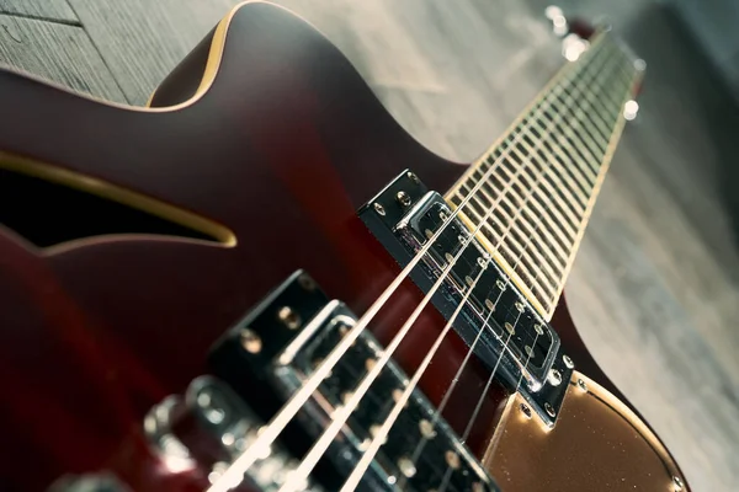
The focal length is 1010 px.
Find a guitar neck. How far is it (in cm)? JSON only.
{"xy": [549, 171], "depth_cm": 99.3}
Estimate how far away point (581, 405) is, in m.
0.830
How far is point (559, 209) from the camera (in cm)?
97.3
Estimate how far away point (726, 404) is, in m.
1.269
